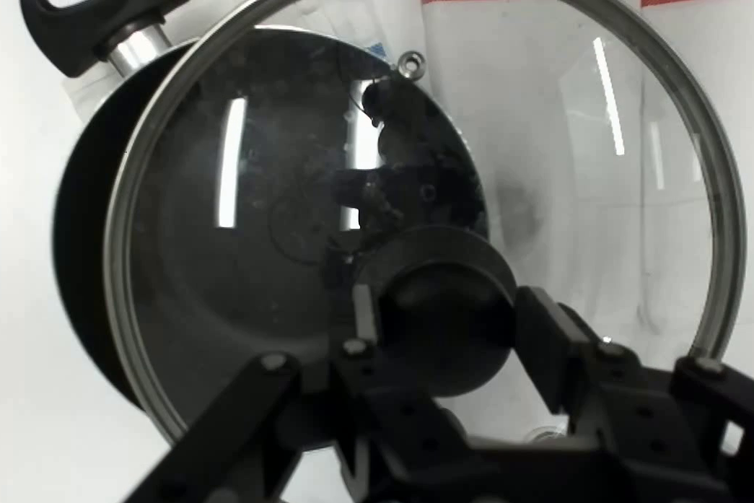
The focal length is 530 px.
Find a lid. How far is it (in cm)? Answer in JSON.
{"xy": [551, 149], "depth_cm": 38.1}
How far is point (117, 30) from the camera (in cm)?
26.8
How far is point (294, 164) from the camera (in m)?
0.210
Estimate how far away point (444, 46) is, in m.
0.363
